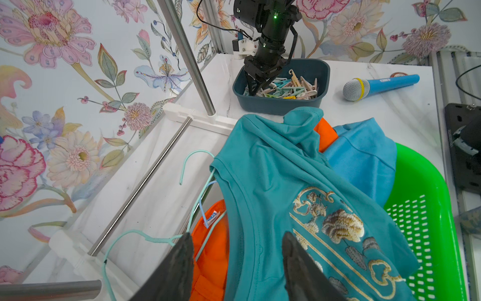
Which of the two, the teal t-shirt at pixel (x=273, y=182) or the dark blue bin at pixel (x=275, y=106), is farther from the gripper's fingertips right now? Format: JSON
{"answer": "dark blue bin"}
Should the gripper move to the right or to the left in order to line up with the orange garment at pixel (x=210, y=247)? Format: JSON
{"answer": "left"}
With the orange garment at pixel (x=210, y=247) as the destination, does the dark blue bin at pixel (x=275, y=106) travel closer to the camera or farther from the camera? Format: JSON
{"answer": "closer"}
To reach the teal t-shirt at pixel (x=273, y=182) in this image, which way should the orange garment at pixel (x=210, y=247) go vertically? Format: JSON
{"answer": "up"}
